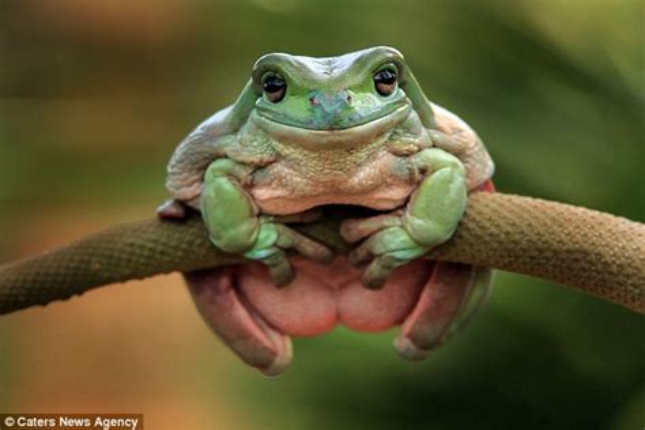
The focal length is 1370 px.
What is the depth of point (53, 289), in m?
0.310
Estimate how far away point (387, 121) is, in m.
0.285
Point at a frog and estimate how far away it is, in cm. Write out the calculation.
Location: (313, 172)
Edge pixels: (283, 370), (343, 55)
Apparent size = sqrt((343 - 283)^2 + (370 - 55)^2) = 321 px
Real size: about 7.0 cm
Depth = focal length * real size / apparent size = 1370 * 7.0 / 321 = 29.9 cm
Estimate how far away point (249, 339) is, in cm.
32.5
